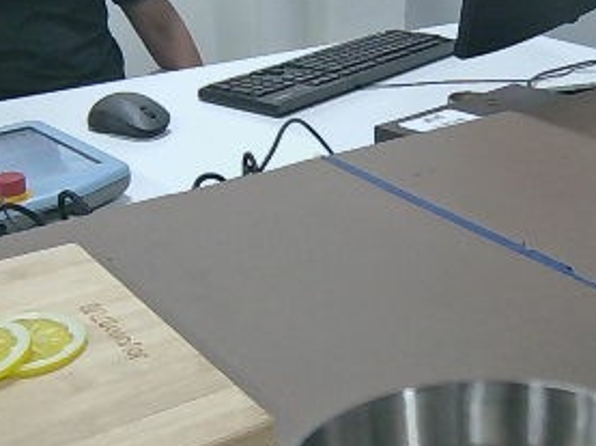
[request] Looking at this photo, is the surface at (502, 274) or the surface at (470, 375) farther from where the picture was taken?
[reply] surface at (502, 274)
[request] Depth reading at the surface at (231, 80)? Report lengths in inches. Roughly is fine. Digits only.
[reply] 54
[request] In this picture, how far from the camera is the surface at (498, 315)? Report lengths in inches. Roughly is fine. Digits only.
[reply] 22
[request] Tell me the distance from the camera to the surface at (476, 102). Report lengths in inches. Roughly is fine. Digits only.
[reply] 42
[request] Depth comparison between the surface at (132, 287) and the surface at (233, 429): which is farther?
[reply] surface at (132, 287)
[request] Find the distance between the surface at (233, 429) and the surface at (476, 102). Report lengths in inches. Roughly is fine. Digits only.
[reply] 28
